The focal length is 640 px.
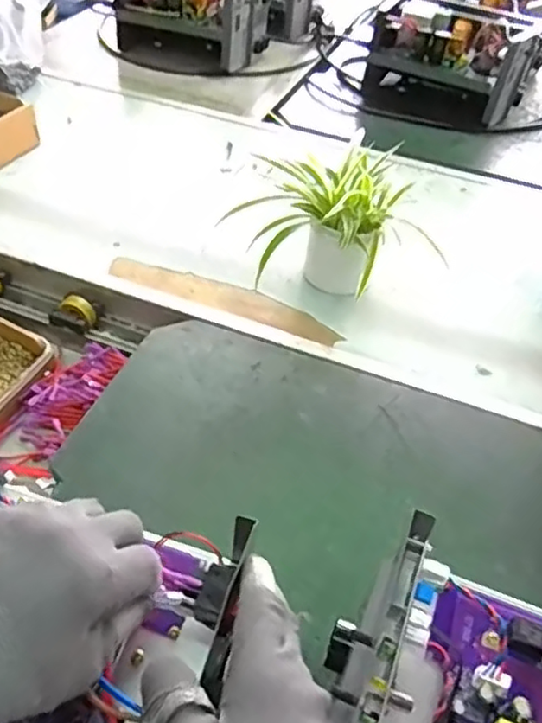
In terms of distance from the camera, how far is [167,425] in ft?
2.17

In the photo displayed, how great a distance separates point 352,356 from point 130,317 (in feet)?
0.97

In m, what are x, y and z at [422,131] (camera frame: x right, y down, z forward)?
(0.281, -0.427, 1.192)

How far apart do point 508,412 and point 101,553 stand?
0.54m

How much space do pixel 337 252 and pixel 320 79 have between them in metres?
0.69

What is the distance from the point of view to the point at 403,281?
0.87 m

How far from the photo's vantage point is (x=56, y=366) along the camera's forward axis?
791 mm

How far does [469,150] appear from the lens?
1165 millimetres

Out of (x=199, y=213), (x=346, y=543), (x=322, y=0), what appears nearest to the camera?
(x=346, y=543)

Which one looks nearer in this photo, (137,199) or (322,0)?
(137,199)

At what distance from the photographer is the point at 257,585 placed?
0.34 meters

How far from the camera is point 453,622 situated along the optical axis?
0.40 m

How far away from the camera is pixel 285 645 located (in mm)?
318

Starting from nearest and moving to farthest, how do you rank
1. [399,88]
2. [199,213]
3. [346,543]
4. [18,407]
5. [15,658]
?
[15,658]
[346,543]
[18,407]
[199,213]
[399,88]

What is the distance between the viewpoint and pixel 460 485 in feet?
2.11

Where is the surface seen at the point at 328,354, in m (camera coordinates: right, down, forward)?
(0.069, -0.009, 0.761)

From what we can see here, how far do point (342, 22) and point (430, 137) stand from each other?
623mm

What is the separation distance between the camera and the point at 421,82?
4.095 feet

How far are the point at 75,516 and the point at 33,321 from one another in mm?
581

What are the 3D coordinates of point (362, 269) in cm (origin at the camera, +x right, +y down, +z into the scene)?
(11.4, -11.5, 79.7)

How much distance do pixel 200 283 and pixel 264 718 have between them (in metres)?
0.62

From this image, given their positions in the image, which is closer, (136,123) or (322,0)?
(136,123)

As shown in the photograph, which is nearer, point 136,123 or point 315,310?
point 315,310
